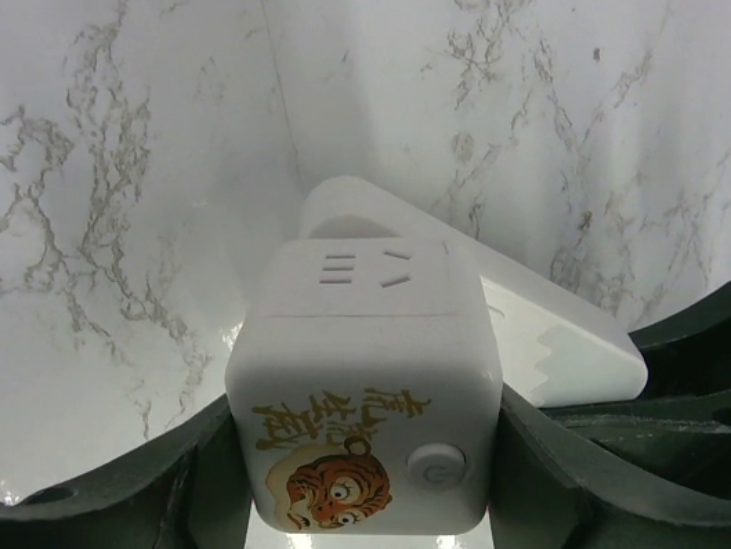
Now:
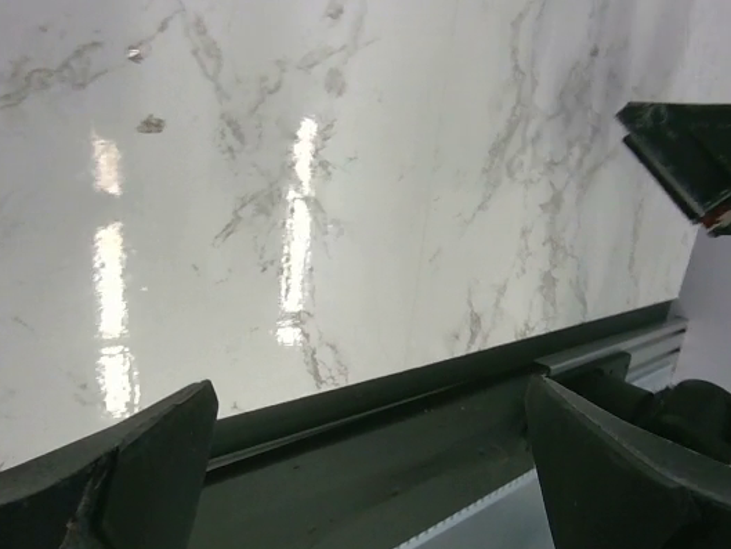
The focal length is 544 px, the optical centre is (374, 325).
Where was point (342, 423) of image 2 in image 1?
out of view
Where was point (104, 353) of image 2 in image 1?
out of view
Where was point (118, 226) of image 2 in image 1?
out of view
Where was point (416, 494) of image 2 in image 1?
out of view
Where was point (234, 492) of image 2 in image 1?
out of view
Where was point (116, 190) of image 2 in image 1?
out of view
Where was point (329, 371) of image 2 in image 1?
out of view
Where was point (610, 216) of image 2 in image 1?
hidden
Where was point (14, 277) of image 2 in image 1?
out of view
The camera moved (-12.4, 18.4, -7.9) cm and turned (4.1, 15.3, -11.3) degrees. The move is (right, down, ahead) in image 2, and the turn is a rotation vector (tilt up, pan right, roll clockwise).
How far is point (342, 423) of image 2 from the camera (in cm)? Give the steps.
Same point in image 1: out of view, so can't triangulate
Estimated depth ≈ 34.4 cm
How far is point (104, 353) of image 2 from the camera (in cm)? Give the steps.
Same point in image 1: out of view, so can't triangulate
Estimated depth ≈ 22.6 cm
